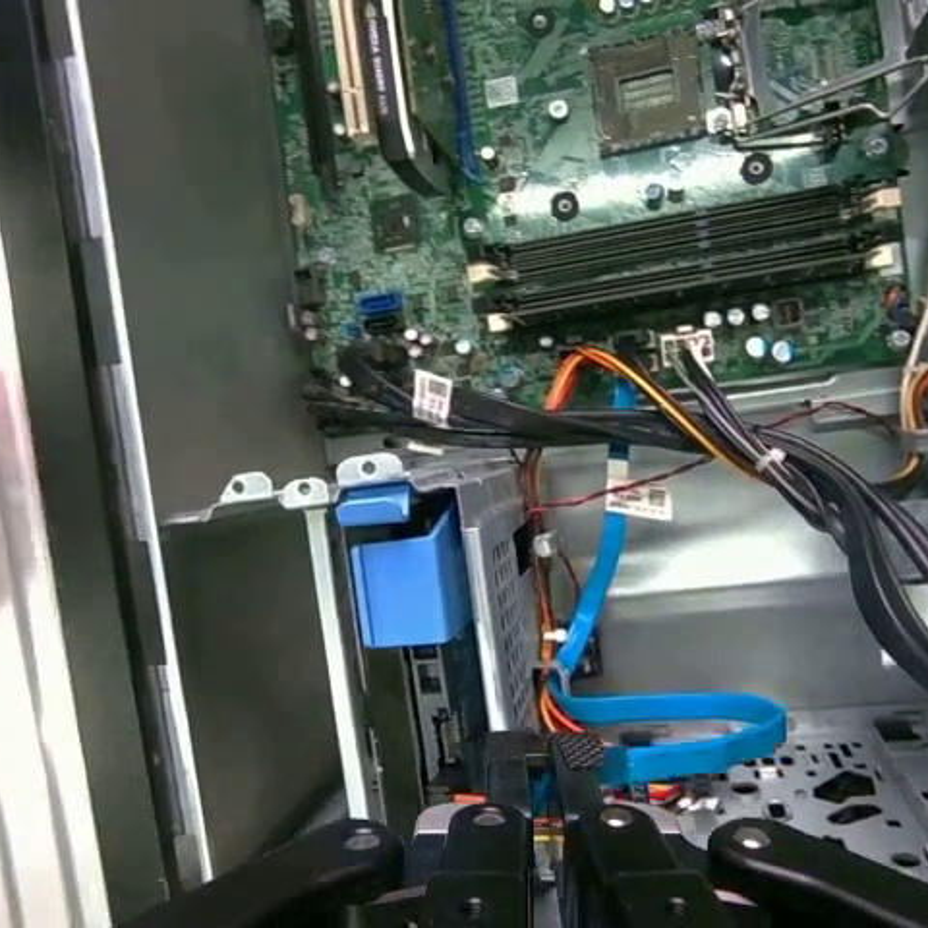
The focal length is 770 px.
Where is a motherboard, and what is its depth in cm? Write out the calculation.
Location: (646, 178)
Edges: (289, 202), (898, 202)
Span in the image = 898 − 289 = 609 px
Real span ≈ 24.1 cm
Distance = focal length × real span / span in the image = 770 × 24.1 / 609 = 30.5 cm
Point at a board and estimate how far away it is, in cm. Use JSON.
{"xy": [372, 236], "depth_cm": 33.0}
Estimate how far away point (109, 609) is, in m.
0.188
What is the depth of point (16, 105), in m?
0.184
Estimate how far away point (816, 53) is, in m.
0.286
